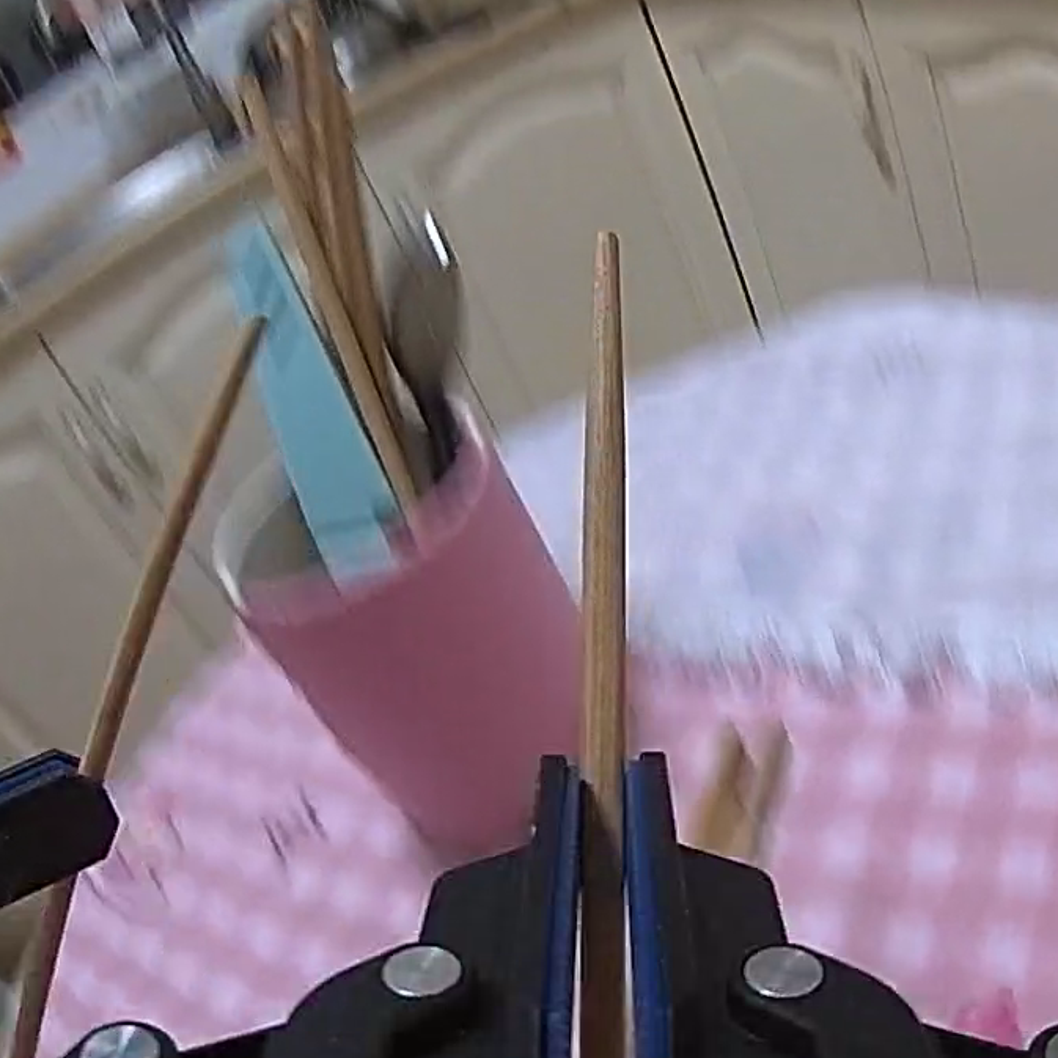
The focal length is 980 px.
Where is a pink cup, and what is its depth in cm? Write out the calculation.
Pixel: (440, 668)
Endpoints: (306, 701), (557, 564)
Span in the image = sqrt((557 - 306)^2 + (701 - 564)^2) = 286 px
Actual span: about 7.6 cm
Distance from the camera = focal length * actual span / span in the image = 980 * 7.6 / 286 = 26.0 cm
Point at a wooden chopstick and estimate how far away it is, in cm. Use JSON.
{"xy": [607, 412], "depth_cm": 15.5}
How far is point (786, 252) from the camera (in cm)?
124.7
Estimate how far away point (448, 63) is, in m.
1.063
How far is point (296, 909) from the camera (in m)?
0.288
